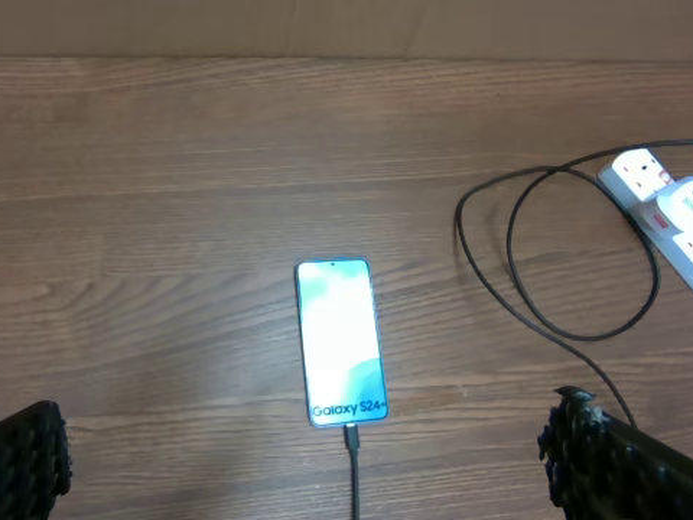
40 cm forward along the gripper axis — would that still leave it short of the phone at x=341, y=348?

no

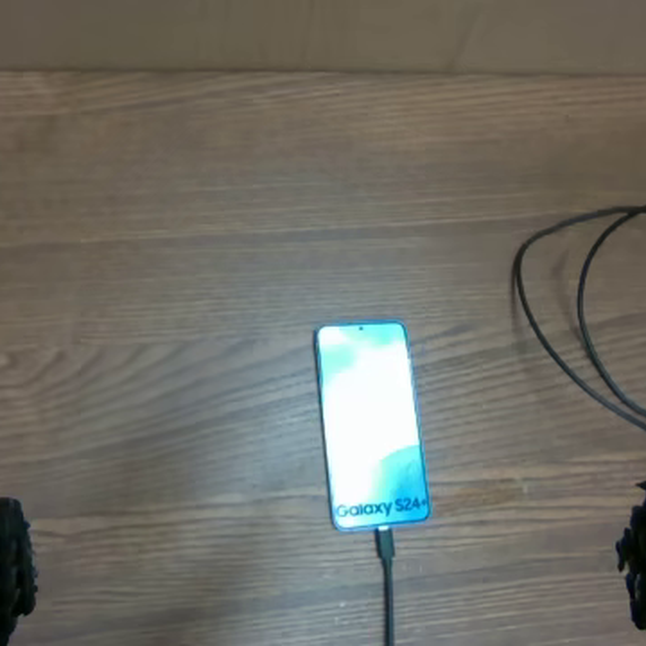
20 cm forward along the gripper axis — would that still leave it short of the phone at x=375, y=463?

yes

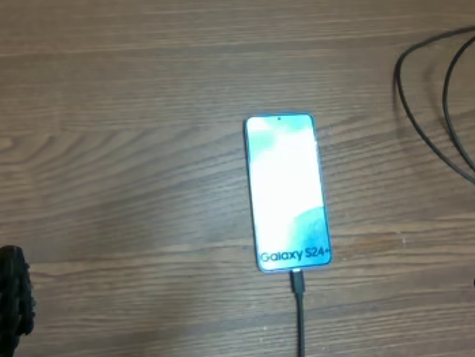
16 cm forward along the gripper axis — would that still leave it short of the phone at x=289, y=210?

yes

